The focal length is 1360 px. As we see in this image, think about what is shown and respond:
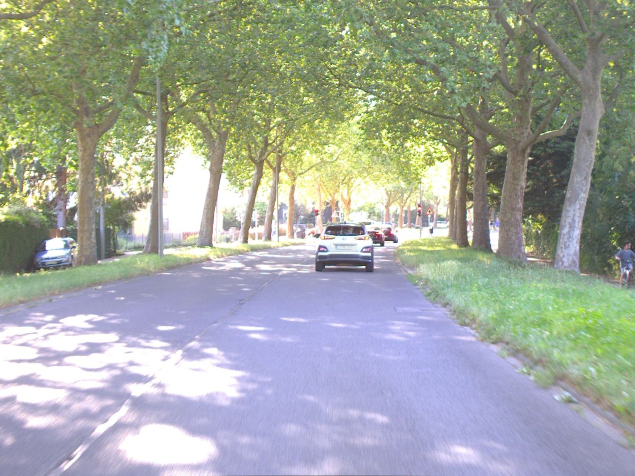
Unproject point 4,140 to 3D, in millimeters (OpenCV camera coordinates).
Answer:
(-8937, -2776, 38739)

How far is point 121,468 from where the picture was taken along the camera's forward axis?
27.1 feet

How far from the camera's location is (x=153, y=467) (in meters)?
8.39

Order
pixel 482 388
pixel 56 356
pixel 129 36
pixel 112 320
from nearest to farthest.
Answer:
1. pixel 482 388
2. pixel 56 356
3. pixel 112 320
4. pixel 129 36

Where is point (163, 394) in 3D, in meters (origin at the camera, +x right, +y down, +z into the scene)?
(-1.35, 1.36, 11.91)

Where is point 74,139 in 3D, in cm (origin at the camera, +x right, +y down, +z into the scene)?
(-919, -372, 5131)

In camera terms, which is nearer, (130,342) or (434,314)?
(130,342)

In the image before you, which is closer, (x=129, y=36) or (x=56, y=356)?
(x=56, y=356)

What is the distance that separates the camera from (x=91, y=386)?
12.4 m

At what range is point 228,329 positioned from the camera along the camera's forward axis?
19.0 metres

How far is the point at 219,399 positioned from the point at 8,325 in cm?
877

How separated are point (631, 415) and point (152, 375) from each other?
5.05 meters

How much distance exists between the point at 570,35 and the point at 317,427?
35248 mm

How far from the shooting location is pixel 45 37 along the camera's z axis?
3596cm

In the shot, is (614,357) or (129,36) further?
(129,36)

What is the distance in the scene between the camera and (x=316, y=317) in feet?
72.1

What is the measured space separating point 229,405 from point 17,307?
40.3 feet

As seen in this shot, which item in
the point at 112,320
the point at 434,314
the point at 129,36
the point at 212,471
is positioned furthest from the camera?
the point at 129,36

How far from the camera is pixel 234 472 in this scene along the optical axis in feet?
27.1

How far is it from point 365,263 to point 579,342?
87.9 ft

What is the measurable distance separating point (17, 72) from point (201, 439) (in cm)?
2680

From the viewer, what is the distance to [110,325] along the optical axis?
64.9 ft

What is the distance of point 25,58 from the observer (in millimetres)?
33166
